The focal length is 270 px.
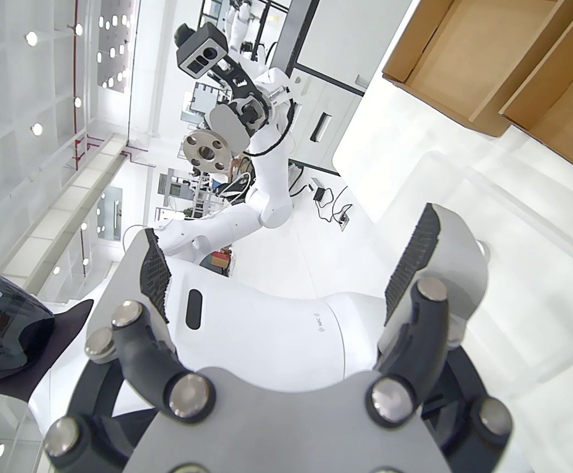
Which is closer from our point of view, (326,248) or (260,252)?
(326,248)

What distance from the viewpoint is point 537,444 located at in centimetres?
29.0

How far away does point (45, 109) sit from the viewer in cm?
362.2

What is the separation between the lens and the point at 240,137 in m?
0.324

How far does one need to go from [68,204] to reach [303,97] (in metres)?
4.914

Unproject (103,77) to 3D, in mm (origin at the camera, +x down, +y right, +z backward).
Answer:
(-2647, -3092, -4205)

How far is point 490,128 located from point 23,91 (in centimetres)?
499.4

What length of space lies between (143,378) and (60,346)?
0.459 metres

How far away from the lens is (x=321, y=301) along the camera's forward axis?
56.7 centimetres

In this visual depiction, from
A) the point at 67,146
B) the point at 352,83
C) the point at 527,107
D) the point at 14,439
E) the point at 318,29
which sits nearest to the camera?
the point at 527,107

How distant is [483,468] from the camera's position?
2.19 inches

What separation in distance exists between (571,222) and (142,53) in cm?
539.6

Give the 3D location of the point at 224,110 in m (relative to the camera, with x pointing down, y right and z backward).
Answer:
(-0.149, -0.078, -0.308)

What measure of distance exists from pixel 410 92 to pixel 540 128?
0.826 feet

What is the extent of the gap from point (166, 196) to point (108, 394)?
548.8cm

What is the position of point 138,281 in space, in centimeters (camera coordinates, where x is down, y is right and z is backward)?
(1.6, -5.3, -9.7)

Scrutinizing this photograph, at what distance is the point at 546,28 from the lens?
0.272 metres

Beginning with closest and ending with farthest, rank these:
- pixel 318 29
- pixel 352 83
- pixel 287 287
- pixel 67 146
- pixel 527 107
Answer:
pixel 527 107 → pixel 318 29 → pixel 352 83 → pixel 287 287 → pixel 67 146

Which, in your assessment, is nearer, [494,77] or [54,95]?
[494,77]

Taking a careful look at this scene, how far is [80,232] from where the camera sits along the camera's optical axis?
188.90 inches

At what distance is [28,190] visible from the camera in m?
3.833

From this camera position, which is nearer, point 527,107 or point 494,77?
point 527,107

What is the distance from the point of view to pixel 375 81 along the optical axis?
716mm
